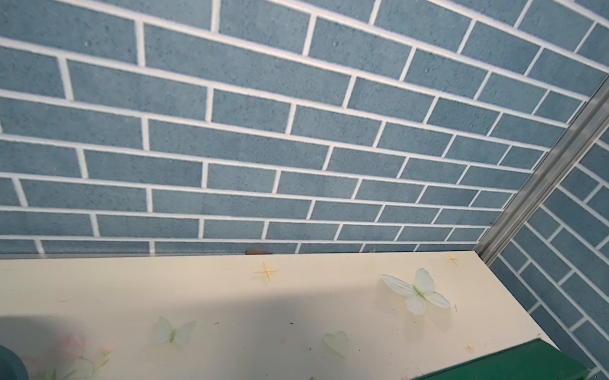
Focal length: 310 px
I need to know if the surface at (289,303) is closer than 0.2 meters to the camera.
No.
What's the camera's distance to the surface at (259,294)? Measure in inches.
Somewhere near 15.8 inches.
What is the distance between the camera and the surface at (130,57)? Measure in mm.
299 millimeters.
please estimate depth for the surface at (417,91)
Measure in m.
0.404 meters from the camera.
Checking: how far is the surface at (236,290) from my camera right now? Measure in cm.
40.0 centimeters, roughly.
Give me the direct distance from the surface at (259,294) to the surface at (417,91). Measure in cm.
roughly 31.5 centimeters
